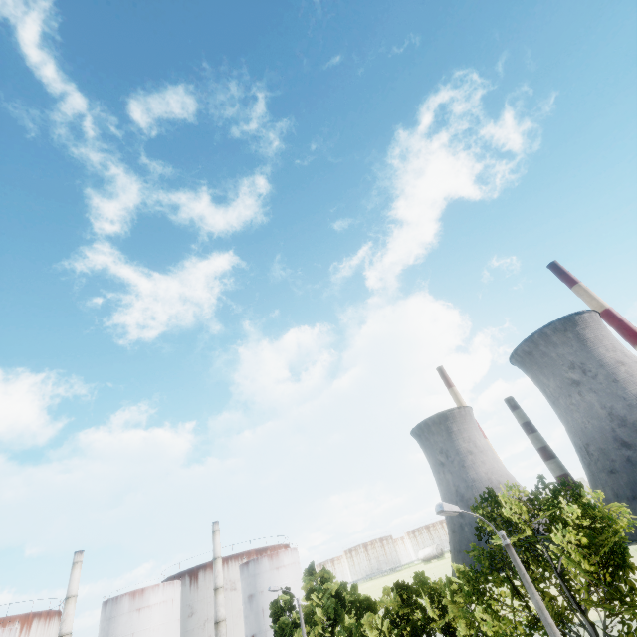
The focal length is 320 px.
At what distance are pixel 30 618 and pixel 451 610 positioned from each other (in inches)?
4440

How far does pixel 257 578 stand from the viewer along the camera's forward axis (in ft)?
213

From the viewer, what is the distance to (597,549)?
13.0 m

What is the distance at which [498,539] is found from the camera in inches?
604

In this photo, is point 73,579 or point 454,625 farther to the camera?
point 73,579

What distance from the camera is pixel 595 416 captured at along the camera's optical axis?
70500 mm

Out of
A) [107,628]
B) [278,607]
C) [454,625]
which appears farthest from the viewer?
[107,628]

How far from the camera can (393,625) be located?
875 inches

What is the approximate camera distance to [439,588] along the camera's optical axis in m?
24.0

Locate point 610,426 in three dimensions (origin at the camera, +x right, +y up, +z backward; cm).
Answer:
(6208, -2295, -6769)

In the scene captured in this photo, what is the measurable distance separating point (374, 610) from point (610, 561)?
20445 mm

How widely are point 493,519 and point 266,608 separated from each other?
222 ft

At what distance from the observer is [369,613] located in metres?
26.2

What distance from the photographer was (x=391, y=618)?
2497 centimetres

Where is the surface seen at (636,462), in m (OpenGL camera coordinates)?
(62.18, -28.12, -62.28)

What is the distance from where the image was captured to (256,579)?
64.8 meters

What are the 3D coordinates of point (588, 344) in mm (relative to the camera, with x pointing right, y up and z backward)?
(64852, -6330, -76438)

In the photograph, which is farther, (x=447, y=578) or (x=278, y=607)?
(x=278, y=607)

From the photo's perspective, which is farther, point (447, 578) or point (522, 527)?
point (447, 578)

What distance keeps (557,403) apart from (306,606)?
3078 inches

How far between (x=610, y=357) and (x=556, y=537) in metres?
84.0

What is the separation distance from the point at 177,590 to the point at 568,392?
94.6m

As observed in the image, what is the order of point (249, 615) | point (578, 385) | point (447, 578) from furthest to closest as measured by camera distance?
point (578, 385), point (249, 615), point (447, 578)
